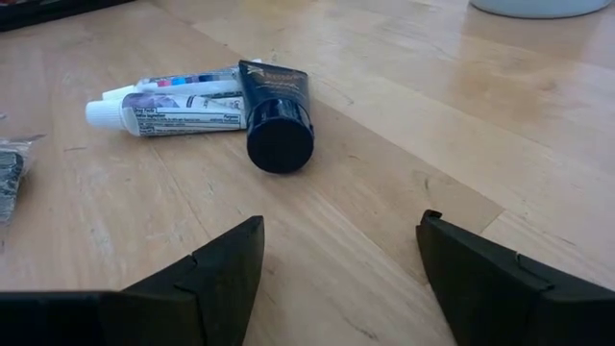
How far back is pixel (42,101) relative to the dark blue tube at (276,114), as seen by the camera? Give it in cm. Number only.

10

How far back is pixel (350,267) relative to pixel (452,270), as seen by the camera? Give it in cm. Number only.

2

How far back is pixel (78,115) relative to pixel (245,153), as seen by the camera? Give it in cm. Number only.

5

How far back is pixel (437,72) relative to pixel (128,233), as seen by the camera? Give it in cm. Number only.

6

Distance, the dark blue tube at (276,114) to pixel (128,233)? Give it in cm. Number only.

8

